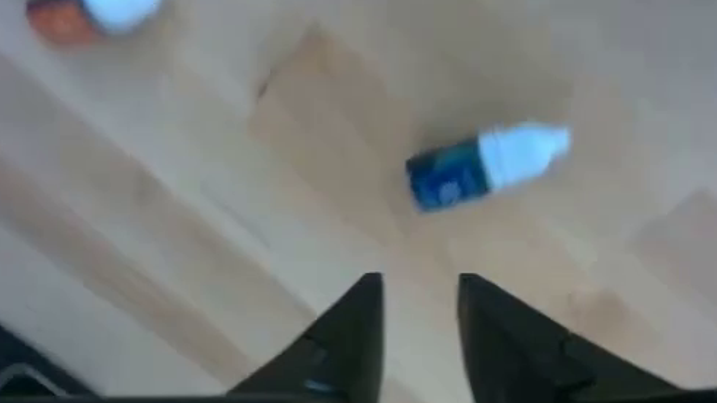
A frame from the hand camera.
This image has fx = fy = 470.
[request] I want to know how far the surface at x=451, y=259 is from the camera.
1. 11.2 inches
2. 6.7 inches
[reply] 2
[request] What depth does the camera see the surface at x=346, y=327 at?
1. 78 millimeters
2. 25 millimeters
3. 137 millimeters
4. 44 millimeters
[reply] 1
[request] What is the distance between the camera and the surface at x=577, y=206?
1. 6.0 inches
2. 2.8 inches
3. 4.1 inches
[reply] 1
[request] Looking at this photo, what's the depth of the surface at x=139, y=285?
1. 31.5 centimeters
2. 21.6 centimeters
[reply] 2
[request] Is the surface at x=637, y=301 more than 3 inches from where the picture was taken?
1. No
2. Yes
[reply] 2
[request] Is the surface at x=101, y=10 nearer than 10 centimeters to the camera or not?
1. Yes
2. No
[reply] 2
